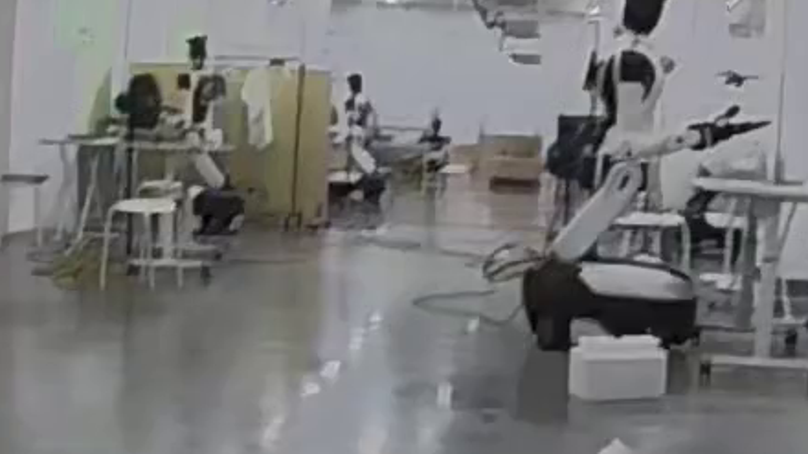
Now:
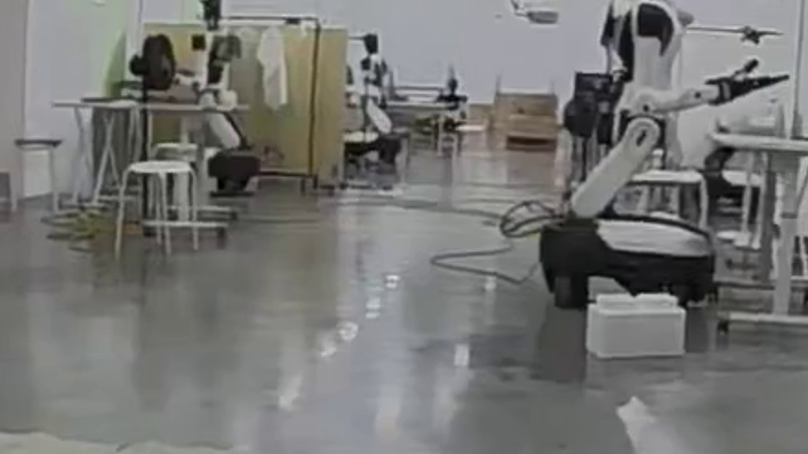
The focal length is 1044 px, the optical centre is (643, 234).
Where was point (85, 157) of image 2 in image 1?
[70, 193]
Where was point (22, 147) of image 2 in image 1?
[7, 183]
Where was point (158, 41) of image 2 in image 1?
[144, 79]
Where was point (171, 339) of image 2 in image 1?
[155, 377]
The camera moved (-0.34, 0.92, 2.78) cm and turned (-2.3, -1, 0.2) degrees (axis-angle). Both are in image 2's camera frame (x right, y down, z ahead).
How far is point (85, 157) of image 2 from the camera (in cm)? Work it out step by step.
In image 1: (70, 193)
Lens distortion: too large to triangulate
Depth by eye ≈ 631.3 cm
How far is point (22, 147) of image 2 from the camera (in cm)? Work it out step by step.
In image 1: (7, 183)
Lens distortion: too large to triangulate
Depth by eye ≈ 598.5 cm
